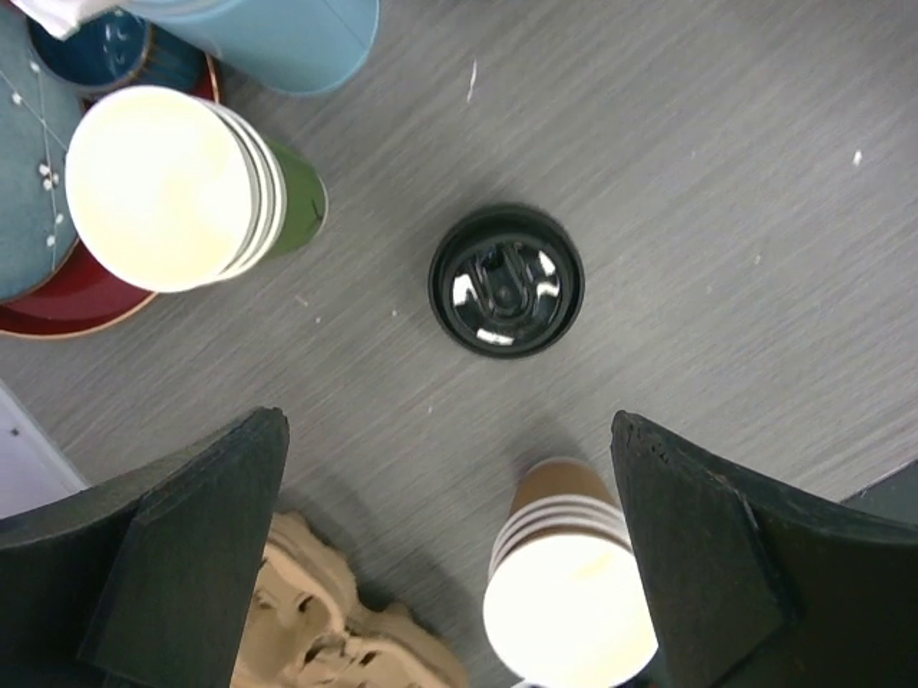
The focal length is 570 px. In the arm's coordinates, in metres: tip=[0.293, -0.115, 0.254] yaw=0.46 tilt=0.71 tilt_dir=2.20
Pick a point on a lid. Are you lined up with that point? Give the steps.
Lid: at (505, 283)
Going straight down, the gripper lands at: (493, 326)
Error right in the image ≈ 0.007 m
Error up in the image ≈ 0.025 m
Image right, in the arm's axes = (cos(yaw), sin(yaw)) = (cos(0.46), sin(0.46)) = (0.896, 0.444)
Image up, in the arm's axes = (-sin(yaw), cos(yaw)) = (-0.444, 0.896)
Move = error right * image right + error up * image up = 0.007 * (0.896, 0.444) + 0.025 * (-0.444, 0.896) = (-0.005, 0.026) m
Goal = tip + move = (0.293, -0.115) + (-0.005, 0.026) = (0.288, -0.089) m
Length of the move = sqrt((-0.005)^2 + 0.026^2) = 0.026 m
Lined up (within 0.02 m)? 0.026 >= 0.02, so no
